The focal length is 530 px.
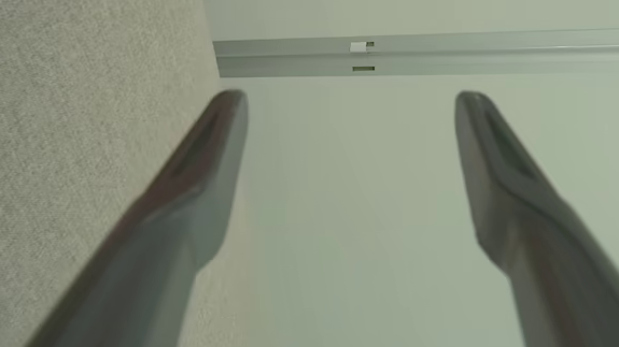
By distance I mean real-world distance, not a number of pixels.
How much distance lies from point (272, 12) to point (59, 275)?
0.58 meters

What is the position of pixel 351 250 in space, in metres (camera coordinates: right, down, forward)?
(0.084, 0.146, 1.064)

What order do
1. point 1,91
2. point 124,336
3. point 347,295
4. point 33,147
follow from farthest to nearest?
point 347,295
point 33,147
point 1,91
point 124,336

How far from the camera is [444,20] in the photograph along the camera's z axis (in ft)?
2.40

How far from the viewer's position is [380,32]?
2.480 feet

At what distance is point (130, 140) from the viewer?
294 mm

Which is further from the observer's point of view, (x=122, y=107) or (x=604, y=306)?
(x=122, y=107)

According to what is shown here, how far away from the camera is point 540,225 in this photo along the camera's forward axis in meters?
0.08

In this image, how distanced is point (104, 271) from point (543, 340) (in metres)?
0.06

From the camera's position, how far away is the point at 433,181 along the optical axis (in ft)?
3.06

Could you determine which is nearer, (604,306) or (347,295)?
(604,306)

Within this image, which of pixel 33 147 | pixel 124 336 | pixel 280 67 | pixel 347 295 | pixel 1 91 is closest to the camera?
pixel 124 336

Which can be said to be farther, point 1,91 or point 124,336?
point 1,91

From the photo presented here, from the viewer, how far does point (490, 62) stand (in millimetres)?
761

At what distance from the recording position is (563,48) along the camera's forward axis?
2.385ft

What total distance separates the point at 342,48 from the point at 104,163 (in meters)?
0.56

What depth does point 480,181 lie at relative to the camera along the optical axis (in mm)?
91

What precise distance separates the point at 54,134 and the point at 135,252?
0.18 meters

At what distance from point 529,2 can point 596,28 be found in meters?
0.10

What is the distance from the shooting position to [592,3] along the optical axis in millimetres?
682

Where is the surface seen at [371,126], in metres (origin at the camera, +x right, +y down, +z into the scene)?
(0.104, -0.079, 0.868)

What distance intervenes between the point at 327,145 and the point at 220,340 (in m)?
0.48

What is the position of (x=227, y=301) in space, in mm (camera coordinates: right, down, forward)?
(-71, 110, 492)
